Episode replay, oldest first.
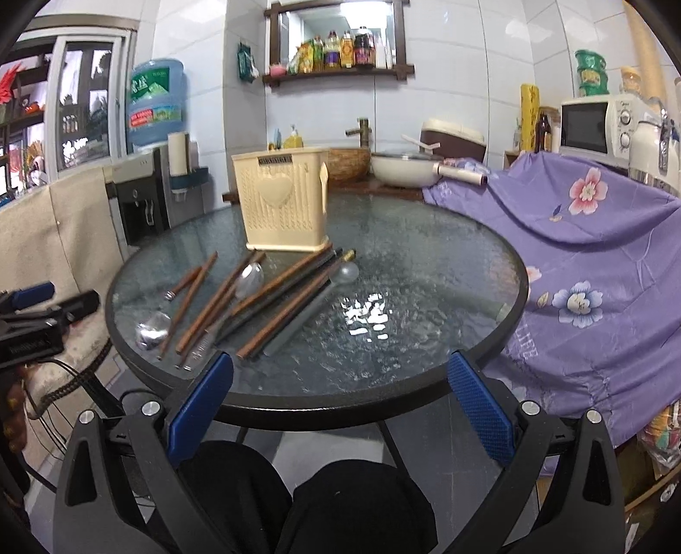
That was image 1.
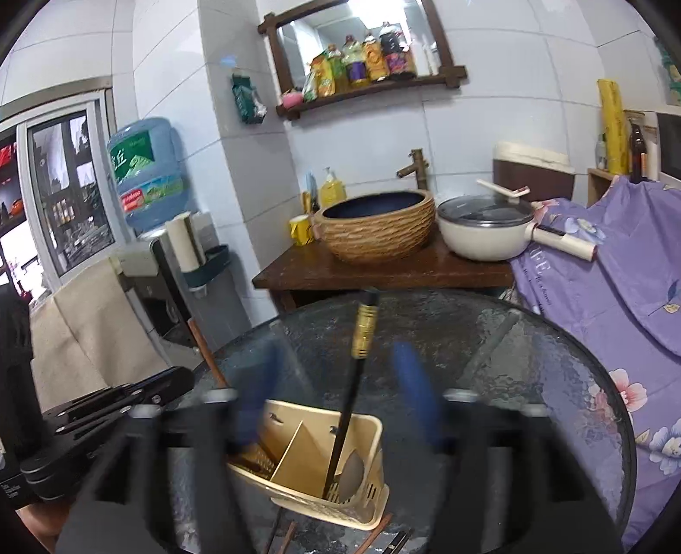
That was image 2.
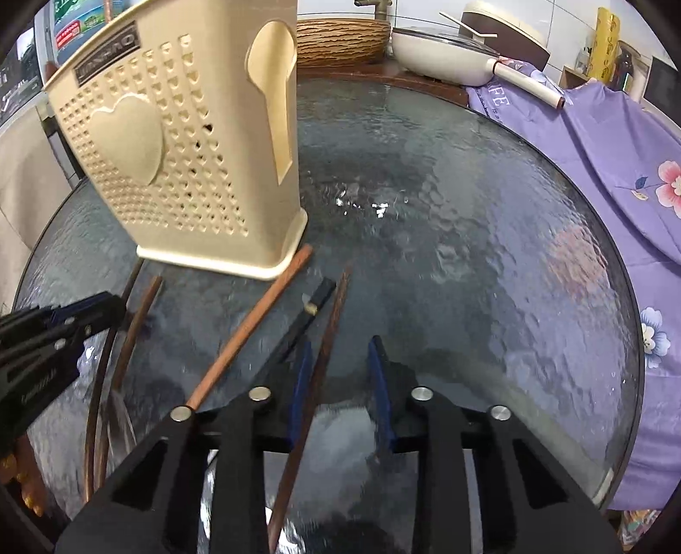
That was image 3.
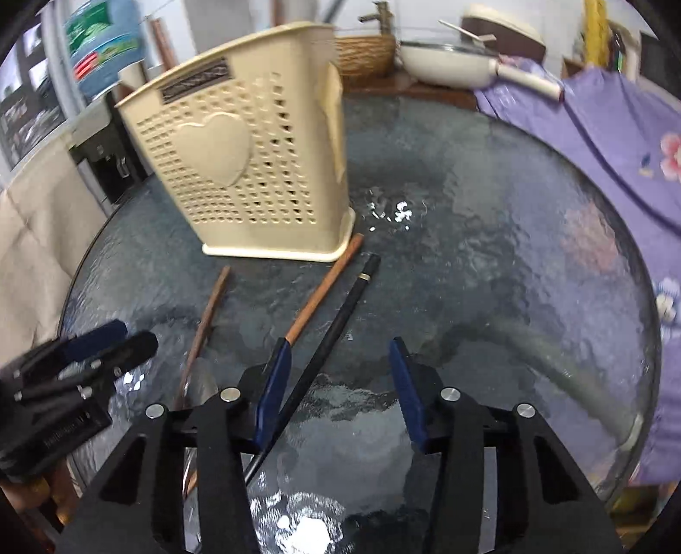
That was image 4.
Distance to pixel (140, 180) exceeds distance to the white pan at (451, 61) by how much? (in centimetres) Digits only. 21.5
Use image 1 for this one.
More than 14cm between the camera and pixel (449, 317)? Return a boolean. true
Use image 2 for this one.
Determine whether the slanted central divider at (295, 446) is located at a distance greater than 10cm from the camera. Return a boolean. true
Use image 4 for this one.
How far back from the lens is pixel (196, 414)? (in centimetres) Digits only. 7.0
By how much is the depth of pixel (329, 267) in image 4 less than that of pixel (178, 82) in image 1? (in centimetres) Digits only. 55.2
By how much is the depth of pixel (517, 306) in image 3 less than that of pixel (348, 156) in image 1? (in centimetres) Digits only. 77.8
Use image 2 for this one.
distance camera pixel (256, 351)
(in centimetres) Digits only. 51.6
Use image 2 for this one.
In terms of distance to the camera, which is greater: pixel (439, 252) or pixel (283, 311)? pixel (283, 311)
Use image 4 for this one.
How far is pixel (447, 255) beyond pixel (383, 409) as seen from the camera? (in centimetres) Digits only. 5.9
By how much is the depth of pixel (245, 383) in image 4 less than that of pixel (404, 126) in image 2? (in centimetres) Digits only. 79.7
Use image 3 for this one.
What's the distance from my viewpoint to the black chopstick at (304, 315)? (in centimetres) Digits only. 13.8
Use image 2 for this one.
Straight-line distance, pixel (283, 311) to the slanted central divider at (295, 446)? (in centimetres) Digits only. 85.2
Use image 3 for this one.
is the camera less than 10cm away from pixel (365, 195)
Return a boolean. false
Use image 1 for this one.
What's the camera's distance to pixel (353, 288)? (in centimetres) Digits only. 31.5
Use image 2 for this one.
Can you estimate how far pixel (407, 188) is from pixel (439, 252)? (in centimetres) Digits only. 38.7
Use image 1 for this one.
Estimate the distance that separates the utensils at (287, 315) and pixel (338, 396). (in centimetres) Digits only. 11.0
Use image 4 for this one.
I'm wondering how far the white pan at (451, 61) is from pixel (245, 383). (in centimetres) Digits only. 70.7
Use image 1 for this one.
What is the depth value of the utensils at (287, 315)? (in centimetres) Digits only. 26.1
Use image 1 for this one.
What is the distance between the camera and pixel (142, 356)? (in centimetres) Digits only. 19.9
